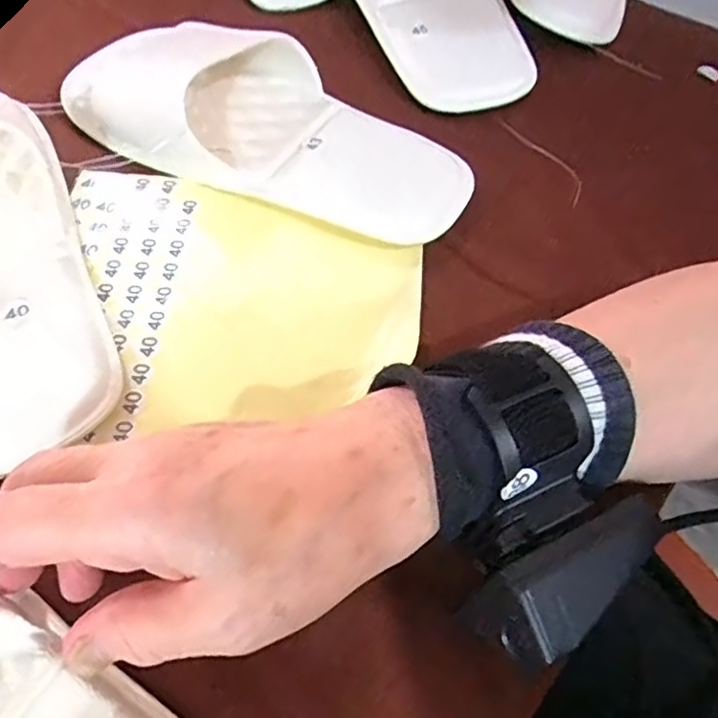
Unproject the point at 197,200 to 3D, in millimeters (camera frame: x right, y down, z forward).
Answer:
(-83, -82, 320)

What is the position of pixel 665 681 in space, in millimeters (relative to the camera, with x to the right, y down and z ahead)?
(211, 221, 427)

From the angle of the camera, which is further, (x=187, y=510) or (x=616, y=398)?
(x=616, y=398)

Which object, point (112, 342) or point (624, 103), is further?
point (624, 103)

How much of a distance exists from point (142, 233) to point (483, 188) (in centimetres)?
17.6

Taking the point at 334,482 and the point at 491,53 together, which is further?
the point at 491,53

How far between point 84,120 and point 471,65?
0.748ft

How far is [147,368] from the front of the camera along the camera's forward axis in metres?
0.272

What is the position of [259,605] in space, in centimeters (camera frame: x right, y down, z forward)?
(-2.7, 6.6, 16.7)

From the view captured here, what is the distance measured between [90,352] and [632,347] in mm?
214

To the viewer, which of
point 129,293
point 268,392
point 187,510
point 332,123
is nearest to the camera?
point 187,510

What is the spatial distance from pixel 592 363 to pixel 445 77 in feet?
0.802

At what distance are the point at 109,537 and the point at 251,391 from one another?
0.113 metres

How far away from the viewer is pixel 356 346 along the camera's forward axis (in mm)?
275

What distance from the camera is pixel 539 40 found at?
1.280 ft

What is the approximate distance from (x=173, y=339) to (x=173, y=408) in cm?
3.5

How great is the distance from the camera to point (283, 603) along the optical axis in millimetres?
169

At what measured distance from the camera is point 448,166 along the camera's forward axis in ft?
1.079

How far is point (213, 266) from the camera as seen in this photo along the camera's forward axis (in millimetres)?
298

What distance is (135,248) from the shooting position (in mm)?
306

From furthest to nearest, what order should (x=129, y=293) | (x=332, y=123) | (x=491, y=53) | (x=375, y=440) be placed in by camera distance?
(x=491, y=53) > (x=332, y=123) > (x=129, y=293) > (x=375, y=440)

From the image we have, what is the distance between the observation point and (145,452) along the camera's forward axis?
174 mm

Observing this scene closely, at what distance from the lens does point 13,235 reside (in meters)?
0.297
